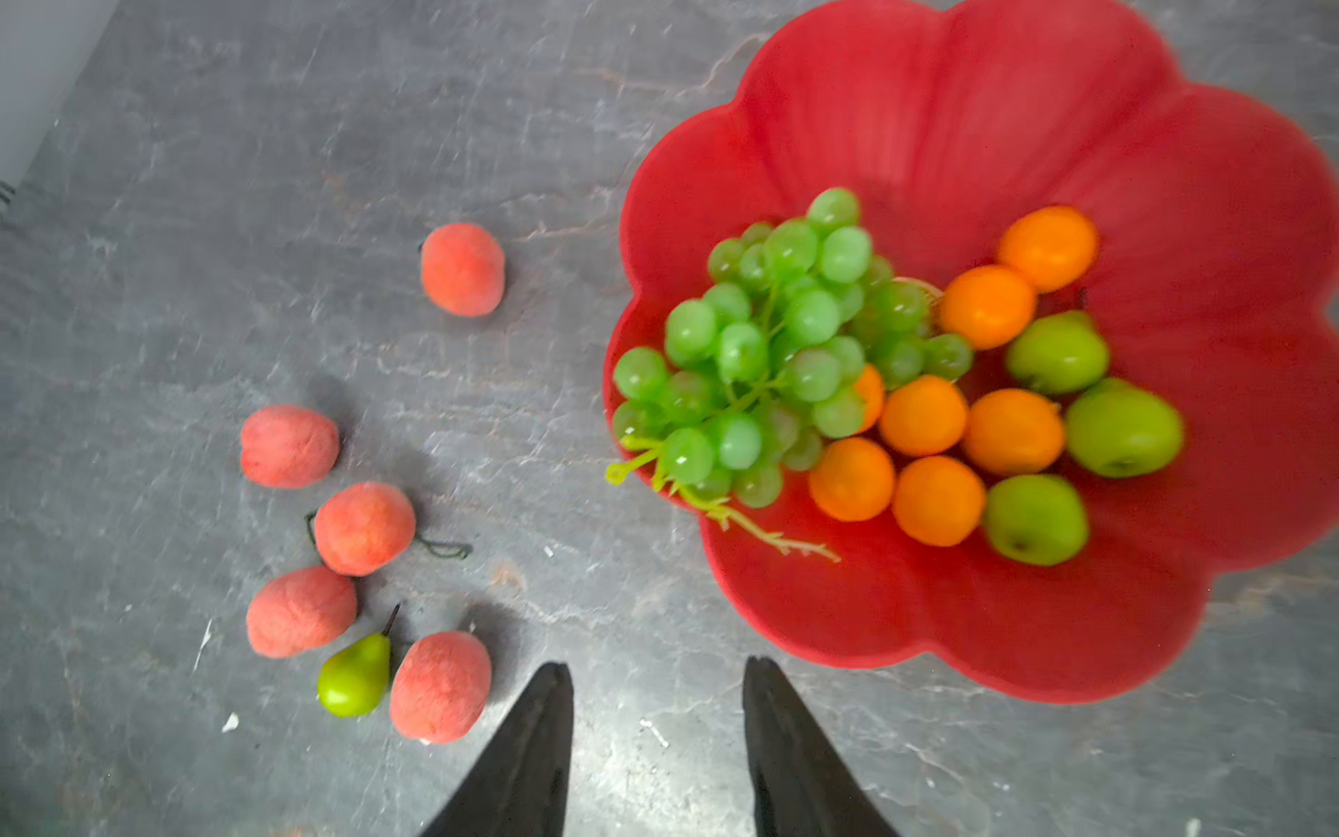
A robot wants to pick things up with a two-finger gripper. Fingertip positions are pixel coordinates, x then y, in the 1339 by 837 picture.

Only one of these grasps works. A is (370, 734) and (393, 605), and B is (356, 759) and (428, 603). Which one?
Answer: A

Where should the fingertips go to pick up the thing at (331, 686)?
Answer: [[339, 744], [415, 594]]

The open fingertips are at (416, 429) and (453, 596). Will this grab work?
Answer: No

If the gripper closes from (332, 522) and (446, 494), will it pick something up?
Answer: Yes

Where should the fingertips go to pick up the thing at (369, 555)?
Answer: [[388, 594], [391, 463]]

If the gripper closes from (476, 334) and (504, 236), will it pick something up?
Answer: Yes

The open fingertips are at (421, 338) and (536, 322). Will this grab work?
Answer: No

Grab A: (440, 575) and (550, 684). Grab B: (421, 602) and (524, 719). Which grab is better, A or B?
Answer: B

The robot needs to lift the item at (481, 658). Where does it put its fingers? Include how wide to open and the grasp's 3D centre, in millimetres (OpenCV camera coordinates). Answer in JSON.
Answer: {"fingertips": [[435, 607], [489, 745]], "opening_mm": 65, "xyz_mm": [-93, 116, 226]}

